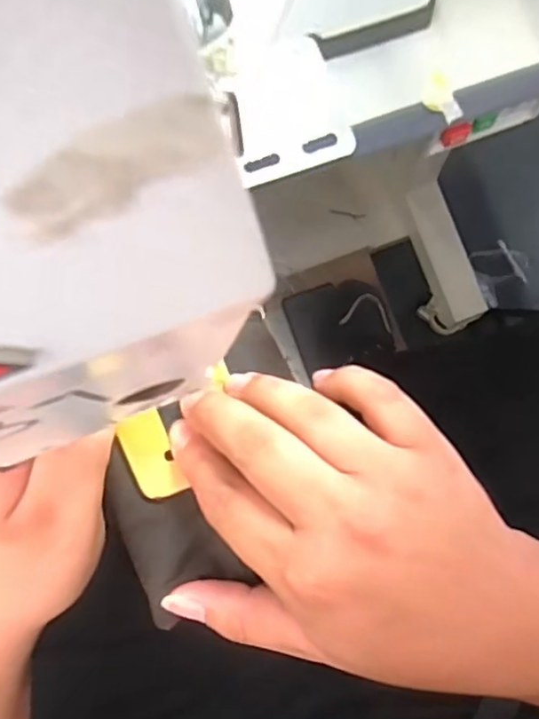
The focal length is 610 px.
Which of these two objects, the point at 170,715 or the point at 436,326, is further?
the point at 436,326

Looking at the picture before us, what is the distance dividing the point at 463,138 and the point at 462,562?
0.41 metres

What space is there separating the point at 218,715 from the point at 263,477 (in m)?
0.29

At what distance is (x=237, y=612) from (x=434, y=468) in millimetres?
96

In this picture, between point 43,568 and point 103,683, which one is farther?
point 103,683

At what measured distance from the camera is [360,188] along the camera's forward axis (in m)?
1.06

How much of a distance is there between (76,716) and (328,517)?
33.0 cm

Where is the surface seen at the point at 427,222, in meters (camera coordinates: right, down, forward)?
(0.269, -0.223, 1.037)

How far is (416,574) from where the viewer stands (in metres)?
0.20

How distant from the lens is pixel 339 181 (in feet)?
3.49

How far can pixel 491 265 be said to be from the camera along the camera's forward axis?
1.12 metres

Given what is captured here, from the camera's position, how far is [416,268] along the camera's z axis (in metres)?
1.08

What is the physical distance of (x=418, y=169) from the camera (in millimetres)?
1015

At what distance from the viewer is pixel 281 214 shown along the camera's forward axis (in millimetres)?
1076

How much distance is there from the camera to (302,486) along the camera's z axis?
205mm

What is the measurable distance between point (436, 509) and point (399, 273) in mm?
932

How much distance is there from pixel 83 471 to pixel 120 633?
265 mm

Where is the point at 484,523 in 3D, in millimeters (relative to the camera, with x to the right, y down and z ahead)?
(83, 63, 218)

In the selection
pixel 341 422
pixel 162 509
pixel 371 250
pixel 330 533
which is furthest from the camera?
pixel 371 250

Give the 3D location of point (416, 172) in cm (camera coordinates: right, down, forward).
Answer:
(24.4, -29.4, 101.8)

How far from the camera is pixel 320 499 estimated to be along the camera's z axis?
20.2 cm

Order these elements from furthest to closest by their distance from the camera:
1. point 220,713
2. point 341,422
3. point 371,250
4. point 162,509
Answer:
point 371,250 > point 220,713 > point 162,509 > point 341,422

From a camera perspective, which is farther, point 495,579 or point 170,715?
point 170,715
